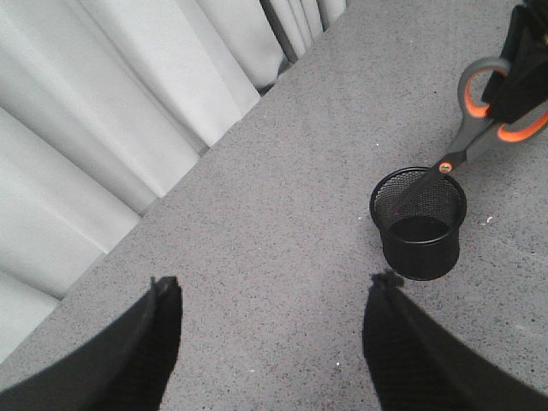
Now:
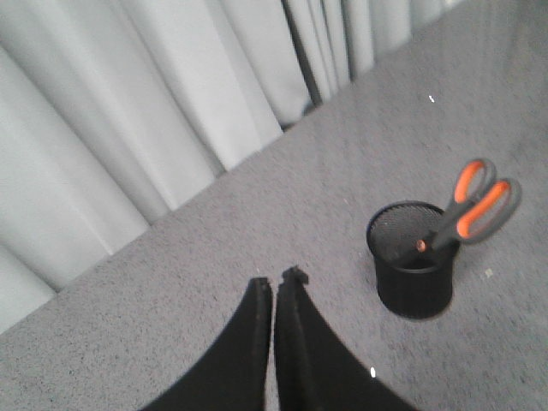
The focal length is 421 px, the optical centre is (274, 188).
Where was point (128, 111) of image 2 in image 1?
[95, 106]
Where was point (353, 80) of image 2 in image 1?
[326, 29]
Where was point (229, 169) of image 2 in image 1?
[212, 146]
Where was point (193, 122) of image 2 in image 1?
[167, 104]
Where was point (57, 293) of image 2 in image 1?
[60, 301]
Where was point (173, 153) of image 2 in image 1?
[151, 141]
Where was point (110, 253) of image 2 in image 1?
[106, 251]
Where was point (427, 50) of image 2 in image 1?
out of view
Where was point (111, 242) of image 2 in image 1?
[104, 241]
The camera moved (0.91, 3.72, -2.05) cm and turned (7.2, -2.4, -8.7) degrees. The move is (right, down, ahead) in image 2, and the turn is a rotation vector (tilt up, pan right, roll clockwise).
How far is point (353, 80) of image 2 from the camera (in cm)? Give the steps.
Match in image 1: (326, 29)
Lens distortion: small
With the camera's turn undone = (326, 29) rotated by (-7.2, 2.4, 8.7) degrees = (361, 96)
Shift in y = 96 - 80 = 16 px
Pixels from centre = 96 - 188 = -92 px
Depth = (focal length * move down - pixels from centre * move ahead) / shift = (421 * 3.72 - (-92) * (-2.05)) / 16 = (1566.12 - 188.6) / 16 = 1377.52 / 16 = 86.1 cm
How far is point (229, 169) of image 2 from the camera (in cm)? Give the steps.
Match in image 1: (212, 146)
Lens distortion: small
With the camera's turn undone = (212, 146) rotated by (-7.2, 2.4, 8.7) degrees = (233, 191)
Shift in y = 191 - 169 = 22 px
Pixels from centre = 191 - 188 = 3 px
Depth = (focal length * move down - pixels from centre * move ahead) / shift = (421 * 3.72 - 3 * (-2.05)) / 22 = (1566.12 - (-6.15)) / 22 = 1572.27 / 22 = 71.5 cm
